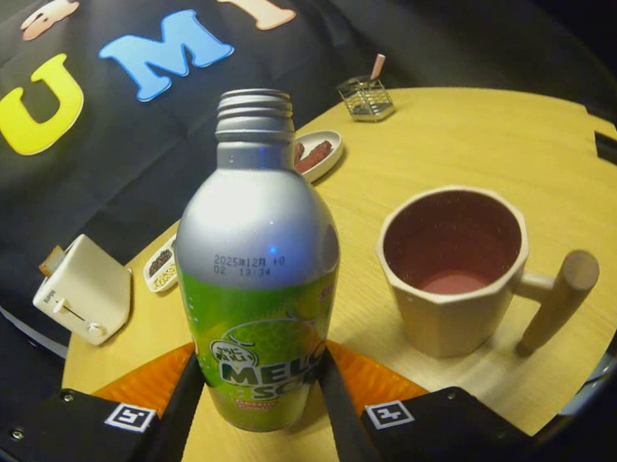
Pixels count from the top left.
Which object has the greater depth, the surface at column 257, row 216 or the surface at column 462, row 134?
The surface at column 462, row 134, by depth.

what is distance of the surface at column 226, row 170 to the camera
Round it.
About 9 cm.

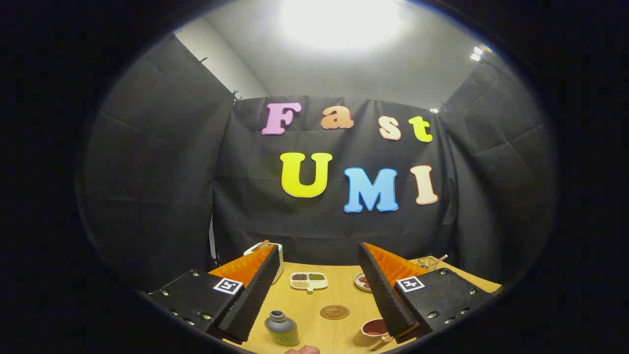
what is distance of the surface at column 284, row 125 to the camera
Round it.
About 101 cm.

